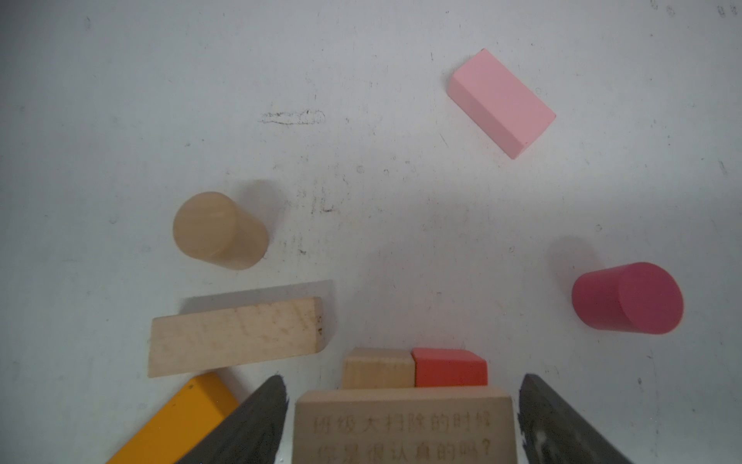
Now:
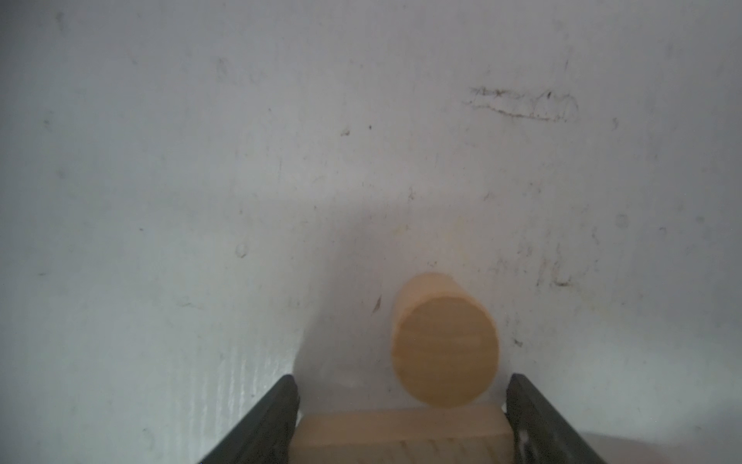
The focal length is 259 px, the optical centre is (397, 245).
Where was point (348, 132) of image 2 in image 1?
[188, 144]
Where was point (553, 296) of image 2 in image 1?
[323, 219]
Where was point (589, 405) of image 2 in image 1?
[358, 288]
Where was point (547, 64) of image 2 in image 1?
[305, 97]
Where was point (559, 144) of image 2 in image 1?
[316, 134]
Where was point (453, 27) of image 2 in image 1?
[251, 87]
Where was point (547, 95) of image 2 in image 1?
[307, 112]
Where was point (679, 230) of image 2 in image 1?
[397, 169]
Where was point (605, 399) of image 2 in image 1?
[368, 282]
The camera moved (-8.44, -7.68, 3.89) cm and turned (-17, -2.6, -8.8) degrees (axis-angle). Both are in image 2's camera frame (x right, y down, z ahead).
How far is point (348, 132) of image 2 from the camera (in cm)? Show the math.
In image 1: (188, 144)
Lens distortion: small
With the camera's turn undone = (188, 144) rotated by (17, 2.6, 8.8) degrees = (194, 9)
Disparity in x = 194 - 348 = -154 px
Pixels from centre = 194 - 397 = -203 px
Depth = (focal length × move right - pixels from centre × move ahead) / disparity = (259 × (-8.44) - (-203) × 3.89) / (-154) = (-2185.96 - (-789.67)) / (-154) = -1396.29 / (-154) = 9.1 cm
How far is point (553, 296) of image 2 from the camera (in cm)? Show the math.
In image 1: (323, 219)
Lens distortion: small
With the camera's turn undone = (323, 219) rotated by (17, 2.6, 8.8) degrees = (341, 126)
Disparity in x = 341 - 553 = -212 px
Pixels from centre = 341 - 397 = -56 px
Depth = (focal length × move right - pixels from centre × move ahead) / disparity = (259 × (-8.44) - (-56) × 3.89) / (-212) = (-2185.96 - (-217.84)) / (-212) = -1968.12 / (-212) = 9.3 cm
